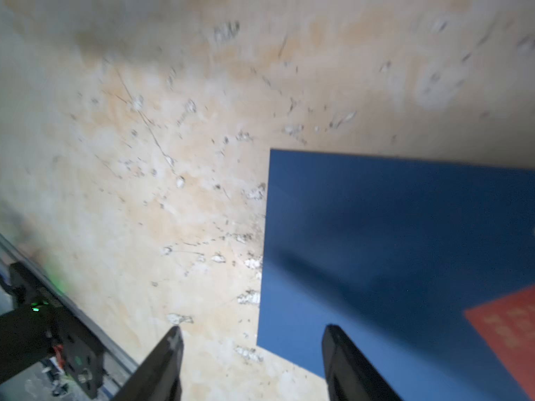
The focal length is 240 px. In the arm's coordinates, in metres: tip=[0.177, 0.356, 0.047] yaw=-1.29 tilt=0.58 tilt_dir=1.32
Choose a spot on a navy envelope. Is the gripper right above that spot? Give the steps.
Navy envelope: at (410, 225)
Going straight down, the gripper lands at: (280, 294)
Offset right in the picture ≈ 0.053 m
Offset up in the picture ≈ 0.043 m
Picture right, in the arm's axes = (cos(yaw), sin(yaw)) = (cos(-1.29), sin(-1.29)) = (0.277, -0.961)
Picture up, in the arm's axes = (-sin(yaw), cos(yaw)) = (0.961, 0.277)
Move = offset right × picture right + offset up × picture up = 0.053 × (0.277, -0.961) + 0.043 × (0.961, 0.277) = (0.056, -0.039) m
New position = tip + move = (0.177, 0.356) + (0.056, -0.039) = (0.233, 0.317) m
Length of the move = √(0.056² + (-0.039)²) = 0.068 m
Lined up (within 0.02 m)? 0.068 ≥ 0.02, so no
